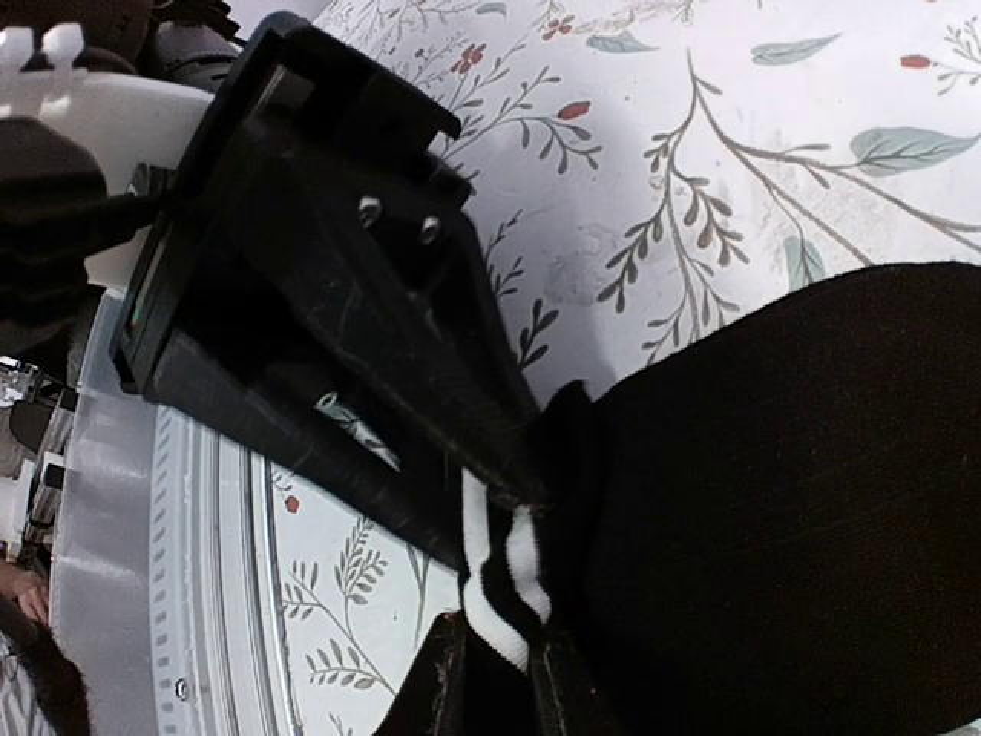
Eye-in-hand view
1. If the black socks @ (767, 506) were packed so it is in the same image column as the metal rail @ (198, 584), would that mean pushing it right?
a. no b. yes
a
2. Would a person facing the camera need to reach to their left to get the black socks @ (767, 506)?
a. yes b. no
a
3. If the gripper always grabs whichever remaining object is closest to the camera, would it grab the black socks @ (767, 506) earlier than the metal rail @ (198, 584)?
a. yes b. no
a
